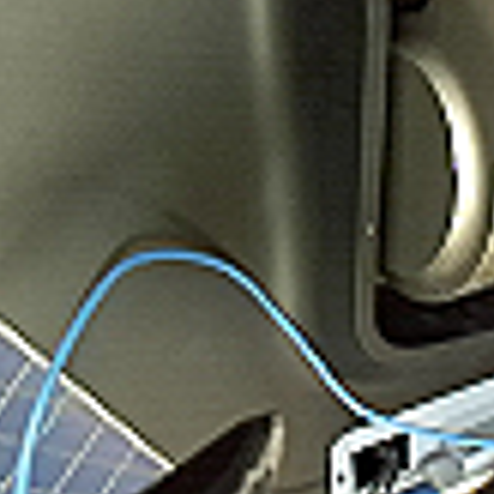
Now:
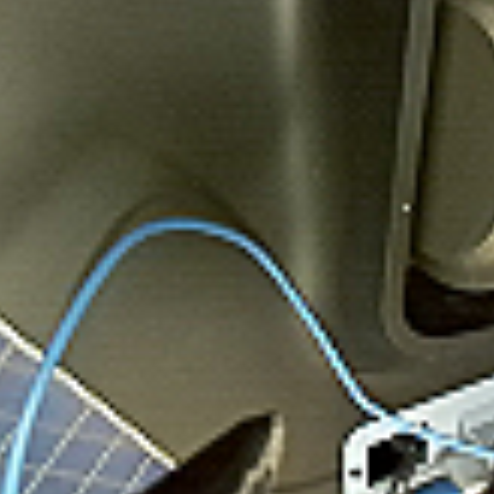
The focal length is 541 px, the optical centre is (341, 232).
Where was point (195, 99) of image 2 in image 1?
[184, 143]
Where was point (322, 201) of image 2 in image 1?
[298, 228]
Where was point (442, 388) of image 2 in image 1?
[420, 398]
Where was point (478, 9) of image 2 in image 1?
[426, 62]
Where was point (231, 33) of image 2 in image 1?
[214, 86]
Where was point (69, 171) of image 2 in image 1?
[75, 208]
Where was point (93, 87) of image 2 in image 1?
[95, 136]
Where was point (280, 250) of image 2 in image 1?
[261, 273]
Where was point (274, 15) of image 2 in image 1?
[250, 69]
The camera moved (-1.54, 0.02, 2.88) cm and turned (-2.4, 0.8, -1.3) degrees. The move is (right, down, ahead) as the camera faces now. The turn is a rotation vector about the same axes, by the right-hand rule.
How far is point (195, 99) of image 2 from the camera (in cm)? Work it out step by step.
Same point in image 1: (184, 143)
Lens distortion: small
Corrected for the turn = (184, 143) rotated by (2.4, -0.8, 1.3) degrees = (177, 115)
Disparity in x = 177 - 195 = -18 px
Pixels from centre = 177 - 341 = -164 px
Depth = (focal length * move right - pixels from centre * move ahead) / disparity = (541 * (-1.54) - (-164) * 2.88) / (-18) = (-833.14 - (-472.32)) / (-18) = -360.82 / (-18) = 20.0 cm
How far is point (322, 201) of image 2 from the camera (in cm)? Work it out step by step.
Same point in image 1: (298, 228)
Lens distortion: small
Corrected for the turn = (298, 228) rotated by (2.4, -0.8, 1.3) degrees = (291, 204)
Disparity in x = 291 - 322 = -31 px
Pixels from centre = 291 - 341 = -50 px
Depth = (focal length * move right - pixels from centre * move ahead) / disparity = (541 * (-1.54) - (-50) * 2.88) / (-31) = (-833.14 - (-144)) / (-31) = -689.14 / (-31) = 22.2 cm
